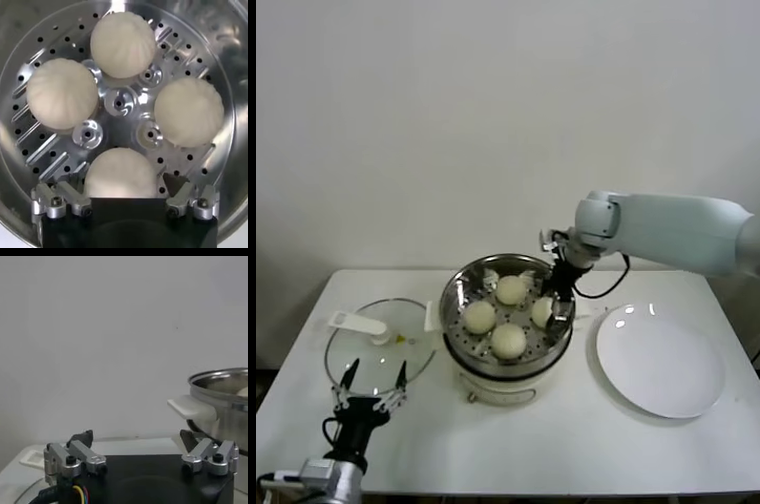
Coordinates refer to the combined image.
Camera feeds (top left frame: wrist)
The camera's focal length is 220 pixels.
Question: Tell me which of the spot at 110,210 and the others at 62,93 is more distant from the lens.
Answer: the others at 62,93

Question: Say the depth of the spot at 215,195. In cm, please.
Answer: 16.2 centimetres

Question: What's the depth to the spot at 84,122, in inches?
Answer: 9.9 inches

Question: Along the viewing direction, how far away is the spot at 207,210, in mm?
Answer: 145 millimetres

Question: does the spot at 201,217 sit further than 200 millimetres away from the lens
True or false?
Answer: false

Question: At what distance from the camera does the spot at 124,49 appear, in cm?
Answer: 23.4 centimetres

